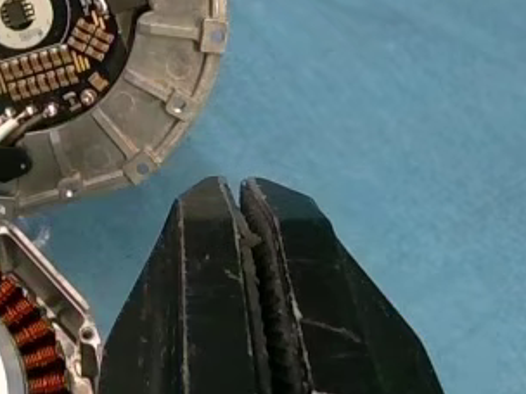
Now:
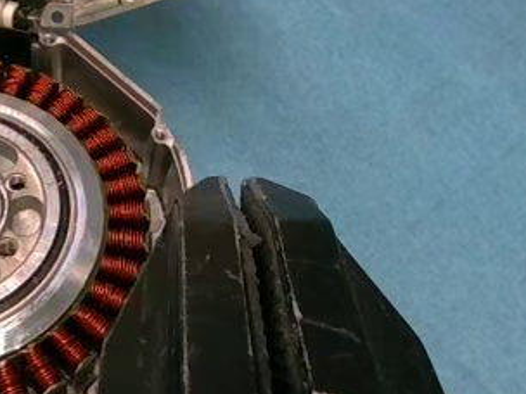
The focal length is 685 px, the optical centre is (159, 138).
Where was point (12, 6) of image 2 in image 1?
out of view
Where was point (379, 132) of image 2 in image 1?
hidden
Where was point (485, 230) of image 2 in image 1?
out of view
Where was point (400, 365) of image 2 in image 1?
on the gripper
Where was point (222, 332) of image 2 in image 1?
on the gripper
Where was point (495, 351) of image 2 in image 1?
out of view
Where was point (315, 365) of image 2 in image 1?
on the gripper
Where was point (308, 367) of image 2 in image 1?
on the gripper
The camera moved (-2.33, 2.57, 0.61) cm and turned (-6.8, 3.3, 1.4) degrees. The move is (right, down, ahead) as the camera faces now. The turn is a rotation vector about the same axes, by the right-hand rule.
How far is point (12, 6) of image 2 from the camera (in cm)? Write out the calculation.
In image 1: out of view, so can't triangulate
Estimated depth ≈ 14.9 cm
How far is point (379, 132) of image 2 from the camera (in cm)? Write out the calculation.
In image 1: hidden, so can't triangulate
Estimated depth ≈ 19.2 cm
